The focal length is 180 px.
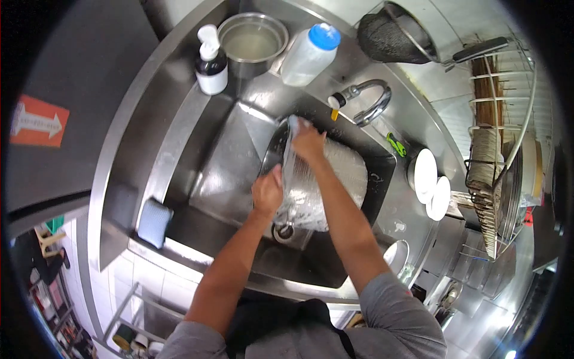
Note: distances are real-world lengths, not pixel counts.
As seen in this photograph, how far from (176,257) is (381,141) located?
68.2 centimetres

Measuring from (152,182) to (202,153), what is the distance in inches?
14.07

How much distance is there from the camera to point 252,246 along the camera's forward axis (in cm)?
38.8

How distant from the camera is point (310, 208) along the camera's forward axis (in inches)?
20.53

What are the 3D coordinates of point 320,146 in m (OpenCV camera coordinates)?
(0.085, -0.102, 0.440)

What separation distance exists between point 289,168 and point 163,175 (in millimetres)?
322

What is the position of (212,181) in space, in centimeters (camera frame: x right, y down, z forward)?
(-31.8, -2.6, 75.2)

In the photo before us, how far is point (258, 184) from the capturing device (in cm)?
44.9

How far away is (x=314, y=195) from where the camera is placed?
0.504 meters

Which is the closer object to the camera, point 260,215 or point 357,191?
point 260,215

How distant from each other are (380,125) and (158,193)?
0.683 metres

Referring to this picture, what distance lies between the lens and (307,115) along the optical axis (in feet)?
1.970

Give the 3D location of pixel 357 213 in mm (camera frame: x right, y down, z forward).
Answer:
(149, 54, 361)

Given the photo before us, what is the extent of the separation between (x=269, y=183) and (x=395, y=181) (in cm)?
45.7

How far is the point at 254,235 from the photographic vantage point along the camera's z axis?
40.2 centimetres

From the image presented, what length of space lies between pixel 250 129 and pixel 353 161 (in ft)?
1.515

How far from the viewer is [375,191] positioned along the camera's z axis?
61.5 centimetres

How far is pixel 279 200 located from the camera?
443 millimetres

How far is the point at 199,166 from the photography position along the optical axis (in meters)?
0.707
